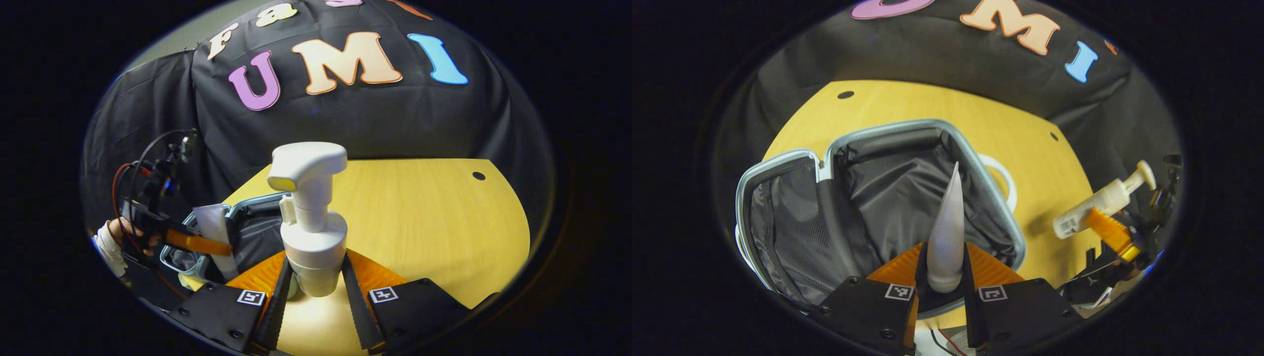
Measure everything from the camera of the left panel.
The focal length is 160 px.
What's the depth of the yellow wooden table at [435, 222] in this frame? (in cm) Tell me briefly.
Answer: 30.2 cm.
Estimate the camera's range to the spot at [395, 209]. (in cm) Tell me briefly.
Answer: Close to 38.6 cm.
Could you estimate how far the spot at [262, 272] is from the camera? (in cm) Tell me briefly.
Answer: Roughly 9.3 cm from the viewpoint.
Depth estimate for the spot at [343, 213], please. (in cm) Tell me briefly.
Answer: Looks like 42.7 cm.
